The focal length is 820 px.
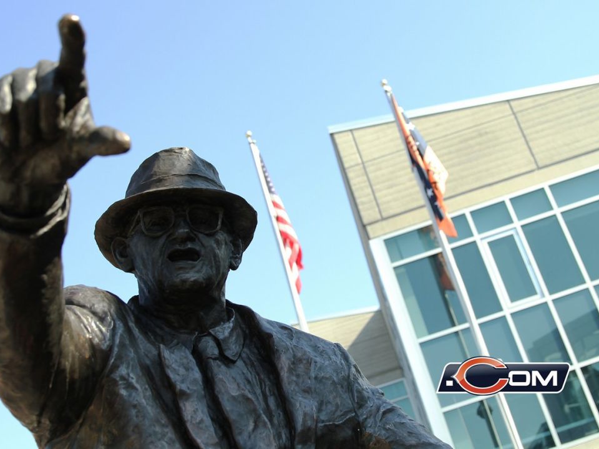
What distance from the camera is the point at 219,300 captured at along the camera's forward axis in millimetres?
2834

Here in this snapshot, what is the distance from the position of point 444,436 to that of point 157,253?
1899 cm

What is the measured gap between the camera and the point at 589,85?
878 inches

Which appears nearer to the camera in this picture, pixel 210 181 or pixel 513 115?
pixel 210 181

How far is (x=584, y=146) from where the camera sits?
21.6 m

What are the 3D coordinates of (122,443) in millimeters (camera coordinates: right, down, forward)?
(-501, 621, 2322)

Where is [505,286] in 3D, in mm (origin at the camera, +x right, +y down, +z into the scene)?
(5132, 1546, 20577)

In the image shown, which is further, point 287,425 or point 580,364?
point 580,364

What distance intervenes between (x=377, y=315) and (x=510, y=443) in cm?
840

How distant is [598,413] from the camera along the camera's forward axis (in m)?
19.4

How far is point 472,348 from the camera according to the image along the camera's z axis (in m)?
20.5

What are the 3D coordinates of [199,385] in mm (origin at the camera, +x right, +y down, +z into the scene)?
(-307, 494, 2517)

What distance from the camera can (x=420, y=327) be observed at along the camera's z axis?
69.5 ft

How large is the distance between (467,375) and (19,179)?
17696 mm

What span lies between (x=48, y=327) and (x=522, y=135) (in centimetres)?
2142

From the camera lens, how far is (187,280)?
2656mm

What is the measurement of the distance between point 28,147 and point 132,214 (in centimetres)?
111

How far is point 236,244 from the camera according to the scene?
3.02 metres

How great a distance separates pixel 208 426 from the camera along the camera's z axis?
7.94 feet

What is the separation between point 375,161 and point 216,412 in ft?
68.2

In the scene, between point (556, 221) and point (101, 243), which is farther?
point (556, 221)
